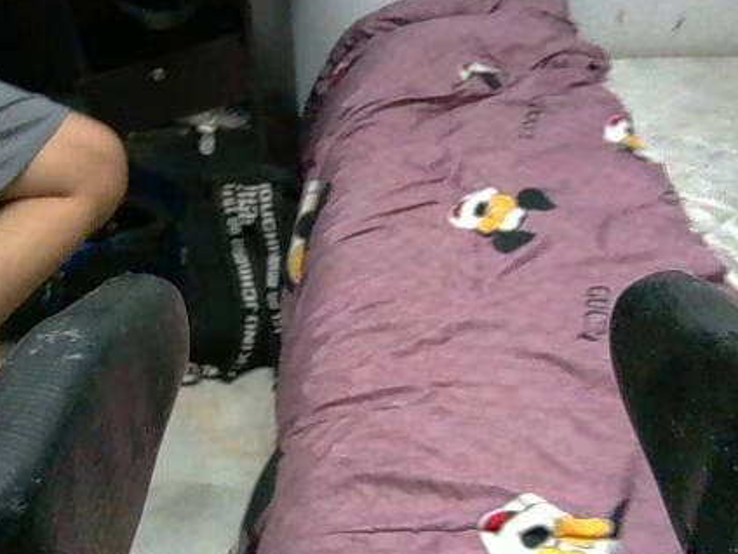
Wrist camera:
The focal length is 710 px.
Can you tell how far the point at (500,32) is from the camera?
A. 1270 mm
B. 4142 mm
C. 2293 mm
-> A. 1270 mm
Range to the point at (462,249)?
A. 1337 mm
B. 3699 mm
C. 2223 mm
D. 803 mm
-> D. 803 mm
Does the point at (402,157) lie beyond 1700 mm of the camera?
A. Yes
B. No
-> B. No
Depth estimate for the point at (444,450), please.
A. 259 mm
B. 546 mm
C. 1152 mm
-> B. 546 mm
